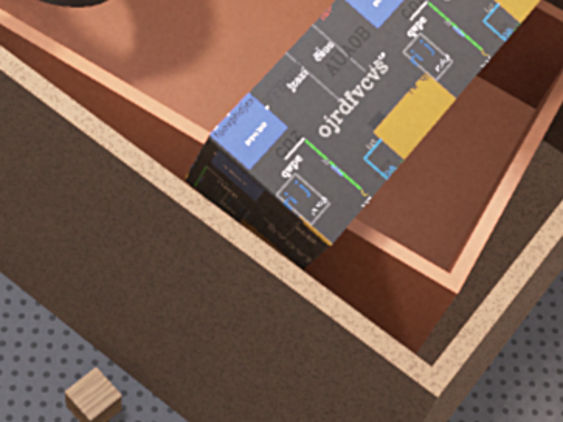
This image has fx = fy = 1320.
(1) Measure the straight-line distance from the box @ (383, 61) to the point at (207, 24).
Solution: ~174 millimetres
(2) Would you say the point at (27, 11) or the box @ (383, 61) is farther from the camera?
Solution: the point at (27, 11)
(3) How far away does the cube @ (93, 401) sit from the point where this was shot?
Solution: ~704 millimetres
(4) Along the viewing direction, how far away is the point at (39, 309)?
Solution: ~750 millimetres
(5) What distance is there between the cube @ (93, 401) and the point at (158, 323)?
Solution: ~80 millimetres
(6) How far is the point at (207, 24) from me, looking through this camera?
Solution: ~758 millimetres
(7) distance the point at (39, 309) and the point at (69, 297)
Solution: ~46 millimetres
